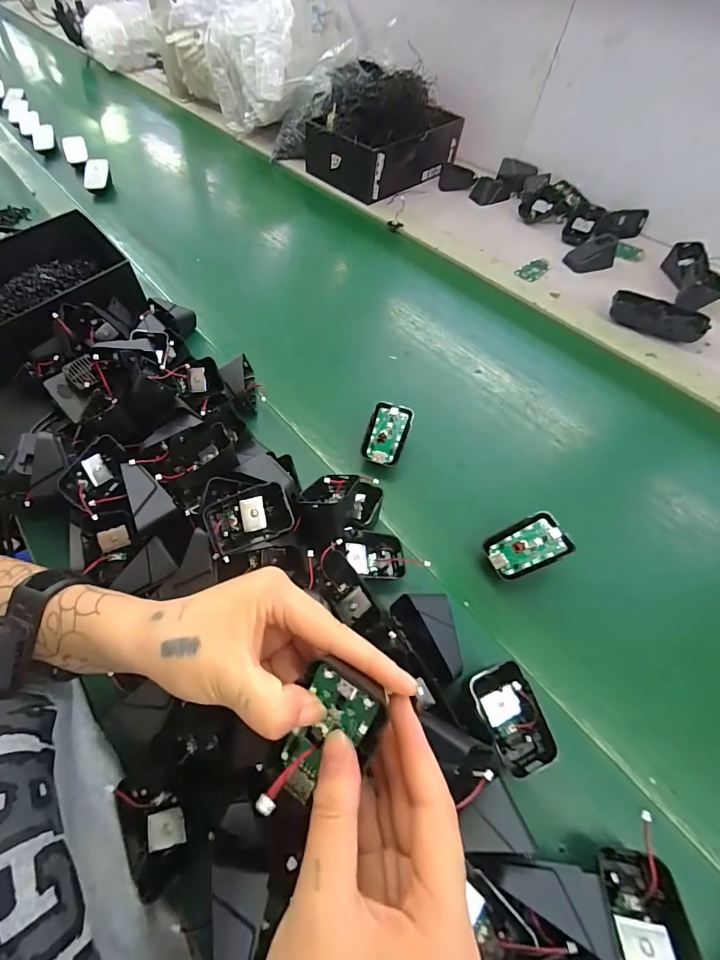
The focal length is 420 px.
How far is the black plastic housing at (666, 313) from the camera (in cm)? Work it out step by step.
Edge pixels: (610, 305), (706, 333)
Physical size ≈ 13.5 cm
Size in pixels = √((706 - 610)² + (333 - 305)²) = 100 px
Depth = focal length · physical size / size in pixels = 420 · 13.5 / 100 = 56.7 cm
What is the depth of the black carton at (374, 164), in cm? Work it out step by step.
Edge pixels: (305, 166), (457, 152)
Physical size ≈ 29.9 cm
Size in pixels = √((457 - 305)² + (166 - 152)²) = 153 px
Depth = focal length · physical size / size in pixels = 420 · 29.9 / 153 = 82.1 cm
